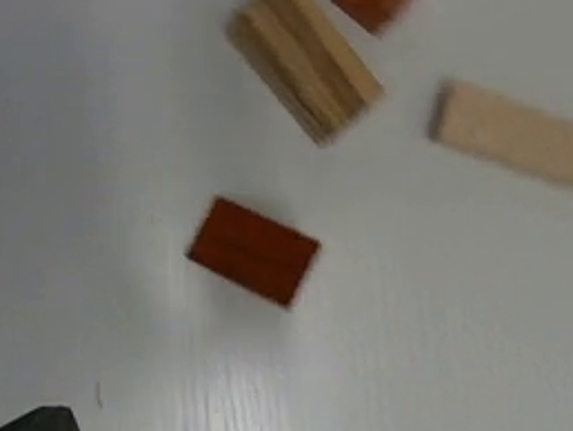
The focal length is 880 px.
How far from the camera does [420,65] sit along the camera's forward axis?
1.264ft

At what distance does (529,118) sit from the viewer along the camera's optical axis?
0.388m

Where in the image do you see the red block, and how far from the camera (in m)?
[254, 249], 0.352 m

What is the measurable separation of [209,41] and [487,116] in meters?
0.123

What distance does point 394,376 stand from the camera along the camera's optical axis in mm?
379

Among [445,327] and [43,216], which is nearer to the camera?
[43,216]

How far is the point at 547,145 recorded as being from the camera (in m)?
0.389

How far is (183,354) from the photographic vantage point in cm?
36.4

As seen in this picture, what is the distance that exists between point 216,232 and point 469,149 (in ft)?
0.384

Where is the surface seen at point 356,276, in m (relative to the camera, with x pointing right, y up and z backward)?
(0.031, -0.027, -0.378)

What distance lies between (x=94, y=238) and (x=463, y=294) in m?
0.160

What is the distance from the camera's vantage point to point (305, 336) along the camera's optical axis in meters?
0.373

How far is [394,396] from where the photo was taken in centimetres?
37.9

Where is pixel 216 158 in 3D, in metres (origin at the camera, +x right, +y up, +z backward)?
(-0.028, 0.023, -0.369)

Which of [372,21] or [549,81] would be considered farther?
[549,81]

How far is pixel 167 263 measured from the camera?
1.194 feet

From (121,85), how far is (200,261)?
0.077 meters

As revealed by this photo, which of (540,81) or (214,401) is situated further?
(540,81)
